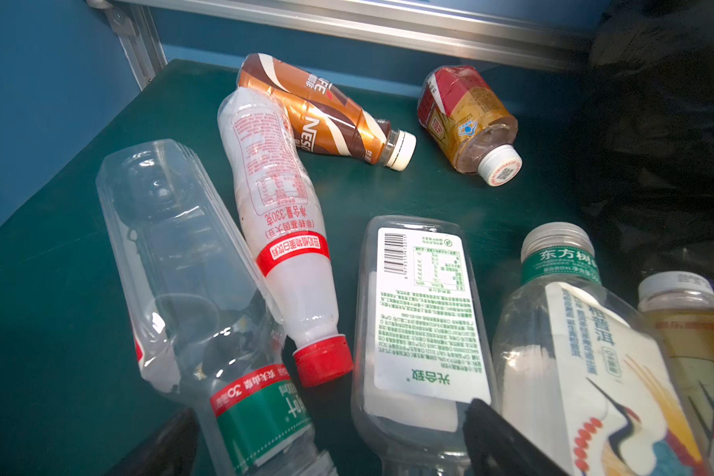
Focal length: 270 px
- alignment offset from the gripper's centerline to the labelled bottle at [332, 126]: 0.2 inches to the right, 3.1 inches up.
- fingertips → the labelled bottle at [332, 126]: 8.2 inches.
